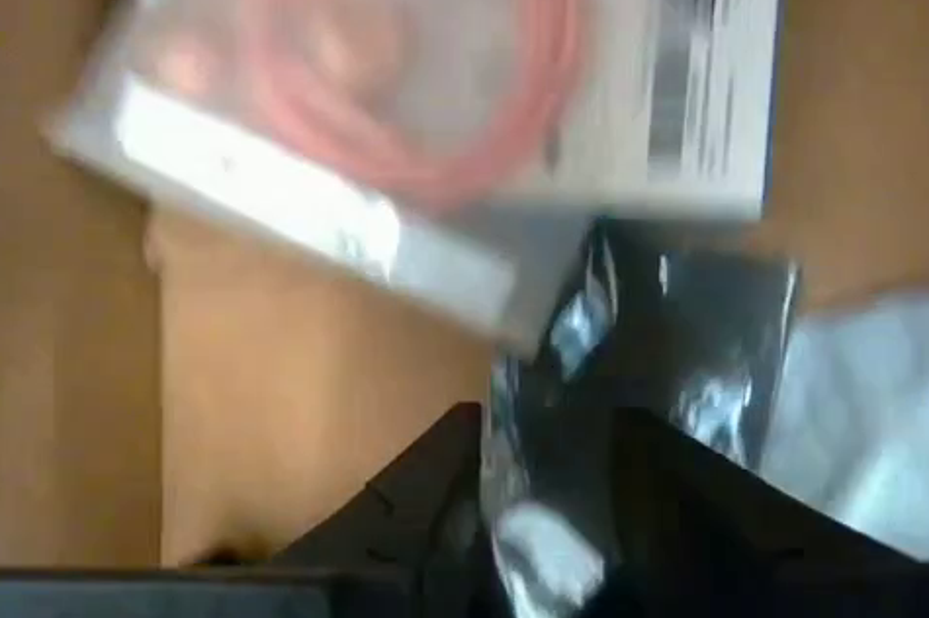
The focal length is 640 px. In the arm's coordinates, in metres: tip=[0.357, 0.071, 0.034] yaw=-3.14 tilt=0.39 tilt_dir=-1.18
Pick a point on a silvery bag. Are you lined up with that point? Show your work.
Silvery bag: pixel (648, 341)
Where the gripper would land: (558, 400)
Offset right in the picture ≈ 0.020 m
Offset up in the picture ≈ 0.015 m
Picture right, in the arm's axes = (cos(yaw), sin(yaw)) = (cos(-3.14), sin(-3.14)) = (-1.000, -0.002)
Picture up, in the arm's axes = (-sin(yaw), cos(yaw)) = (0.002, -1.000)
Move = offset right × picture right + offset up × picture up = 0.020 × (-1.000, -0.002) + 0.015 × (0.002, -1.000) = (-0.020, -0.015) m
Target = tip + move = (0.357, 0.071) + (-0.020, -0.015) = (0.337, 0.056) m
Distance to move = √((-0.020)² + (-0.015)²) = 0.025 m
Lined up (within 0.02 m)? 0.025 ≥ 0.02, so no
